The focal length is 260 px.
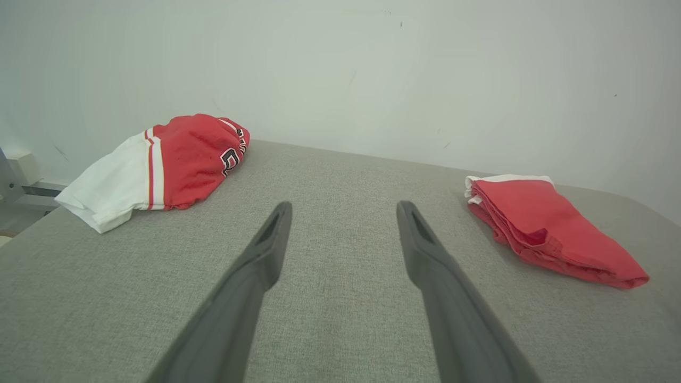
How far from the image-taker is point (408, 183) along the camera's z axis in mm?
405

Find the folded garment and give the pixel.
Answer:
(548, 229)

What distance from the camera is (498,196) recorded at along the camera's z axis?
32.7 cm

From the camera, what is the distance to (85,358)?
167 mm

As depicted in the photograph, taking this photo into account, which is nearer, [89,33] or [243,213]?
[243,213]

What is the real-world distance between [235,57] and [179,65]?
135 mm

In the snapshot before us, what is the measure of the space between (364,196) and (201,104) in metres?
0.510

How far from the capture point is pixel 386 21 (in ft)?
1.749

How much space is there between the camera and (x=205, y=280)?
0.222 metres

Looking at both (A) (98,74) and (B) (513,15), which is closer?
(B) (513,15)

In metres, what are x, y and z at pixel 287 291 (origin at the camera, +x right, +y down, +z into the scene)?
(-0.047, 0.079, 0.224)

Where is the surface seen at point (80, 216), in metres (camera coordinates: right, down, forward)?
(-0.281, 0.017, 0.265)

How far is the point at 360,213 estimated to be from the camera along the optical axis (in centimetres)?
31.8

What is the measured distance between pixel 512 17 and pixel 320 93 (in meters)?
0.438

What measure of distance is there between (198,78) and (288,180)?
0.425 m

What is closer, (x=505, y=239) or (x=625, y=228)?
(x=505, y=239)

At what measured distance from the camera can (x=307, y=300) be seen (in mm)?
220

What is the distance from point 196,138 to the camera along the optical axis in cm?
31.0
